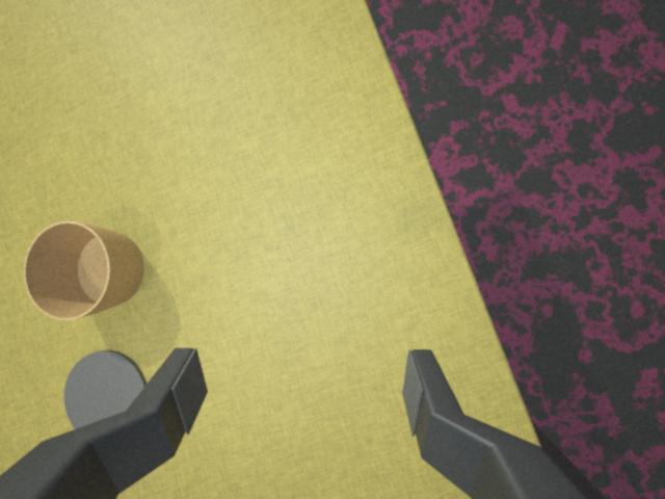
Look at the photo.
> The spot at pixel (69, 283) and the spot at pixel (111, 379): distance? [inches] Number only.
3.9
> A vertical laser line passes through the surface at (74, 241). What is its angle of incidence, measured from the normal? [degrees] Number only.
81
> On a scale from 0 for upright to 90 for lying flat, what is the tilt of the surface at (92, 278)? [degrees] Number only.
90
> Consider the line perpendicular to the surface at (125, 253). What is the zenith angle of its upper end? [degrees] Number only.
83
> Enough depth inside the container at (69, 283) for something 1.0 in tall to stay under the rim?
Yes
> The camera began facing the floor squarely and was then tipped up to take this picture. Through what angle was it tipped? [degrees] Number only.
8
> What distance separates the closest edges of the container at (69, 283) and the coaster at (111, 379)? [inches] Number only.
1.6
